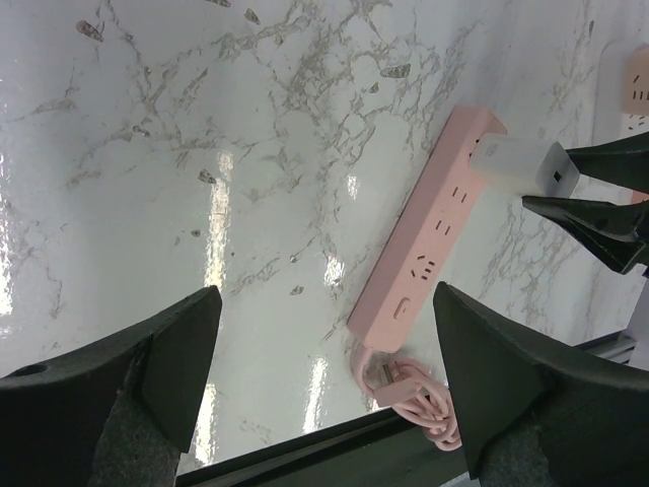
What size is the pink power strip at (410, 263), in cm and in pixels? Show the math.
Real size ~ 19.9 cm
Endpoints: (368, 348), (487, 110)
Size in the image = sqrt((487 - 368)**2 + (348 - 110)**2) = 266 px
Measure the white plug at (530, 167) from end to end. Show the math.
Real size ~ 7.6 cm
Endpoints: (469, 160), (578, 174)
Size in the image = sqrt((578 - 469)**2 + (174 - 160)**2) = 110 px
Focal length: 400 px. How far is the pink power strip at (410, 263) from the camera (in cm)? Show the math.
Depth = focal length * real size / size in the image = 400 * 19.9 / 266 = 29.9 cm
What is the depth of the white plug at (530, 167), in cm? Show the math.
Depth = focal length * real size / size in the image = 400 * 7.6 / 110 = 27.6 cm
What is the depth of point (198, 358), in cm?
12.3
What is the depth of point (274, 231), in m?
0.262
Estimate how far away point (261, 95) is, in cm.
22.9
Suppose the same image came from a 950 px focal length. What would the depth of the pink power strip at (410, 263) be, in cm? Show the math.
Depth = focal length * real size / size in the image = 950 * 19.9 / 266 = 71.1 cm
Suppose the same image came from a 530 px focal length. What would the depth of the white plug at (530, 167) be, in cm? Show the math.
Depth = focal length * real size / size in the image = 530 * 7.6 / 110 = 36.6 cm
